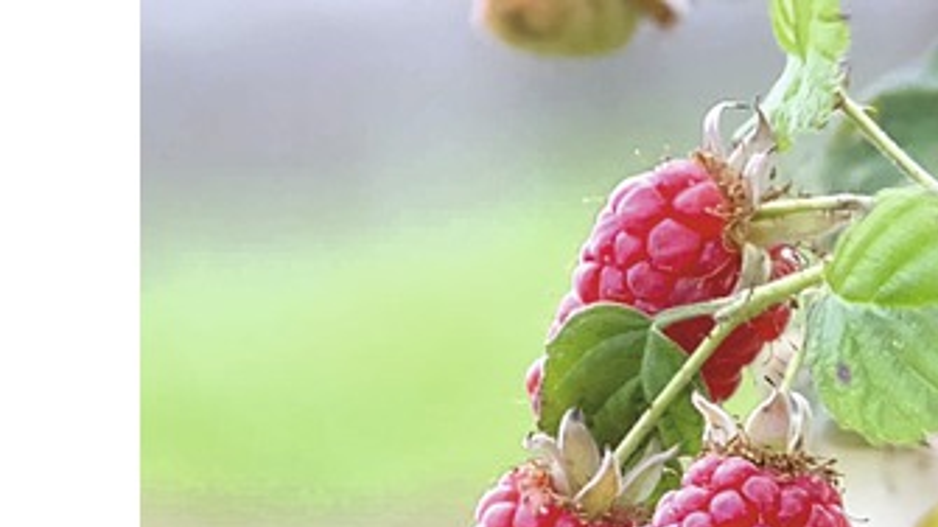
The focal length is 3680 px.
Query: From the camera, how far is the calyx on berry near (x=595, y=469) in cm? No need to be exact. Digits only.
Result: 41
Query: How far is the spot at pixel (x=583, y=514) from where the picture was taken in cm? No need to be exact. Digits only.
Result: 40
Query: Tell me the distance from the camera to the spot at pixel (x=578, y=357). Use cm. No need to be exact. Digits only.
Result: 40
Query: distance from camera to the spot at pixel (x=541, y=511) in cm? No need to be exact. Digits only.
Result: 41
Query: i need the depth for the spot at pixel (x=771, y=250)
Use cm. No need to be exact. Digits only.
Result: 41
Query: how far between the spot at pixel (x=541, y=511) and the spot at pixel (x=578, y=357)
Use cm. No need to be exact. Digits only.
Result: 2
